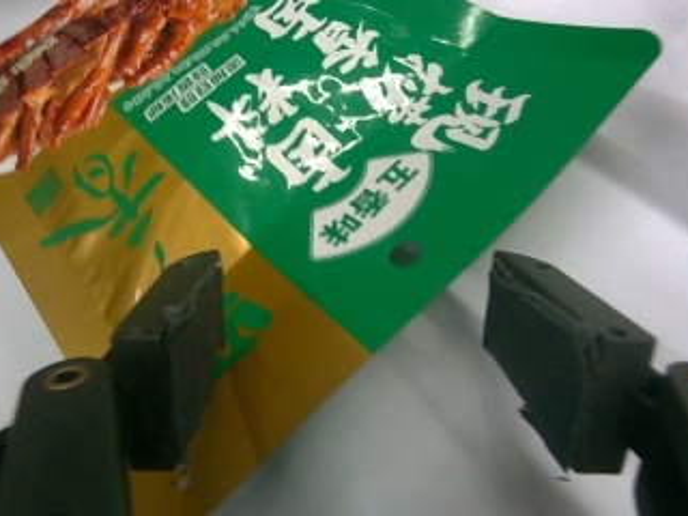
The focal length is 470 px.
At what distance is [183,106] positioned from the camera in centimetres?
14.8

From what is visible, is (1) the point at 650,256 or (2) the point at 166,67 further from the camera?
(2) the point at 166,67

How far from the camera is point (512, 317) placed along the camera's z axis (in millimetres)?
86

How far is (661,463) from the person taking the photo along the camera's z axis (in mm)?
64

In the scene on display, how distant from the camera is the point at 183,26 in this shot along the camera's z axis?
16.9 cm

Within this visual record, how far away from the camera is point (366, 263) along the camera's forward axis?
0.111 metres

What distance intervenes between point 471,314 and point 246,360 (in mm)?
58

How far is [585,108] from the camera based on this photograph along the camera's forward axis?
113 mm

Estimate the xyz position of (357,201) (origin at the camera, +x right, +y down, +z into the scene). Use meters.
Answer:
(0.003, -0.015, 0.124)

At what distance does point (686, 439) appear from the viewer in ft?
0.188

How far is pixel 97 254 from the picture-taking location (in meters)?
0.136

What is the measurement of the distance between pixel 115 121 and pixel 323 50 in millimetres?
74

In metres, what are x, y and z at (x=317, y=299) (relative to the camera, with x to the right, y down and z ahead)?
(-0.006, 0.010, 0.109)

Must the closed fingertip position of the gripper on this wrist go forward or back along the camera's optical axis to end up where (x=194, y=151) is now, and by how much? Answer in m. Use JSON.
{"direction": "forward", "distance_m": 0.027}

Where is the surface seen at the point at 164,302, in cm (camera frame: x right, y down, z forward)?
(-2.9, 0.7, 7.4)

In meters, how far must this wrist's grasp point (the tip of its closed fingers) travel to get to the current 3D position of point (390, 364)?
0.024

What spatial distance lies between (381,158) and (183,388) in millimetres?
84

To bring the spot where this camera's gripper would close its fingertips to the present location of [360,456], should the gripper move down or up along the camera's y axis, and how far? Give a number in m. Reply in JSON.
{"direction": "down", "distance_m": 0.040}

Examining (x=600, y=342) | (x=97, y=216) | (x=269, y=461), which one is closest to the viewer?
(x=600, y=342)

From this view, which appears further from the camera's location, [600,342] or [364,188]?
[364,188]

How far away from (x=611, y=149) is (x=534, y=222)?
3.3 centimetres

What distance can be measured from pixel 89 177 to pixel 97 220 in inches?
0.70

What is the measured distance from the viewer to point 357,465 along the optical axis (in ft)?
0.360

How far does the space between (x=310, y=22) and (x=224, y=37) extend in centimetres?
3.1

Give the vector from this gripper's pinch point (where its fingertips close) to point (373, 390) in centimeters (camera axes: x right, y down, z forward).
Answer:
(0.5, 2.6, 0.4)

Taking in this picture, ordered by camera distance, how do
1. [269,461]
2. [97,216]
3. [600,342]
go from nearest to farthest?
[600,342] → [269,461] → [97,216]
